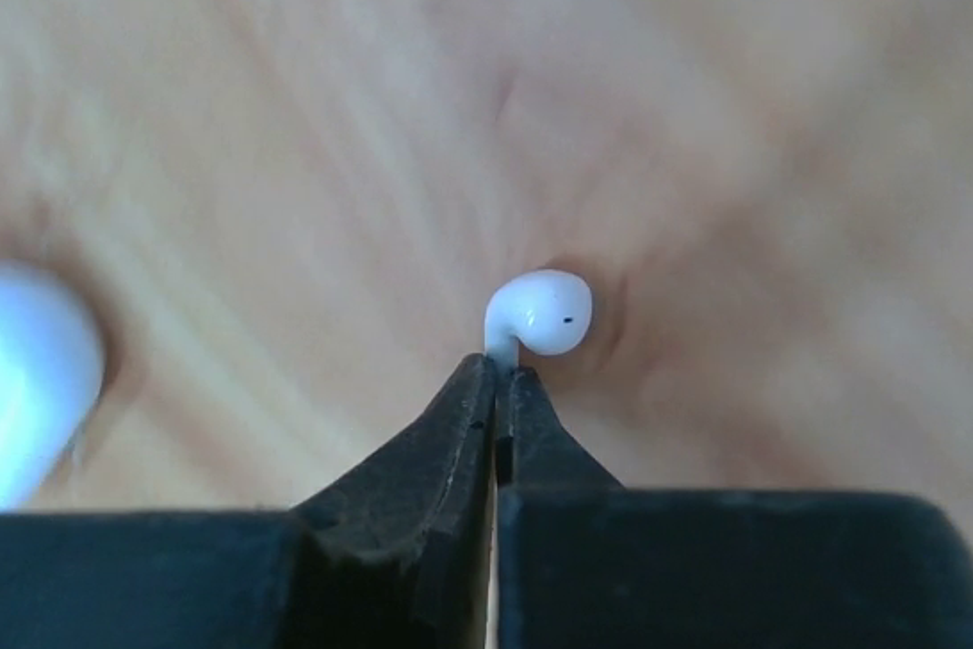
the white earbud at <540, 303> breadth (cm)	1.5
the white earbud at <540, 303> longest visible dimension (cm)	2.2
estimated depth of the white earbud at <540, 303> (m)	0.141
